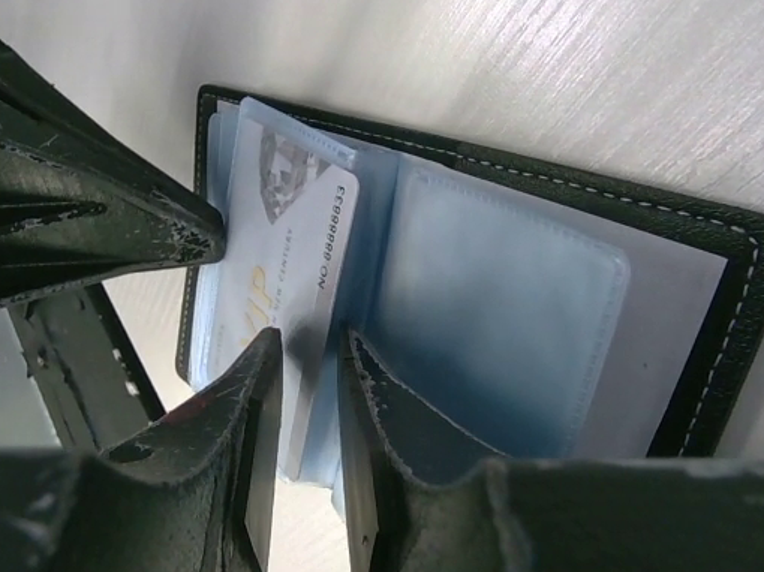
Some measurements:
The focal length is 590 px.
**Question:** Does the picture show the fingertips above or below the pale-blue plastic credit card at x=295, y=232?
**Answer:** Below

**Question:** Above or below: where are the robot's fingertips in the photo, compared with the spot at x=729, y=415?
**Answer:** Above

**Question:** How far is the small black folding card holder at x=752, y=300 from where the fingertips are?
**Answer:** 93 mm

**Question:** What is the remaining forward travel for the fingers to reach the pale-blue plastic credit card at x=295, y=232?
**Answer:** 21 mm

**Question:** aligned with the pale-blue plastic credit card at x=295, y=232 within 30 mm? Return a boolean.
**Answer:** True

